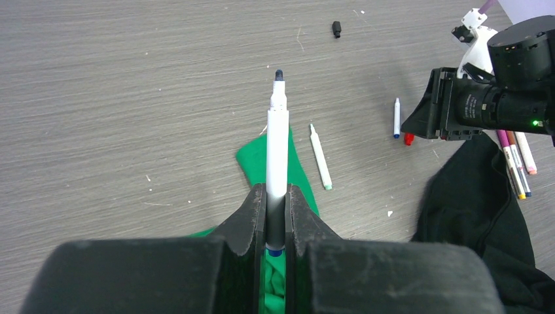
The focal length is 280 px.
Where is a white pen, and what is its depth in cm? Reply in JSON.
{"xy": [315, 139], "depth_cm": 46.0}
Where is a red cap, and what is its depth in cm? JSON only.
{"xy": [409, 137], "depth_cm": 49.2}
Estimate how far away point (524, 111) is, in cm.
30.3
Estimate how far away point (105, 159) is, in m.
0.393
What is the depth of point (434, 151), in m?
0.504
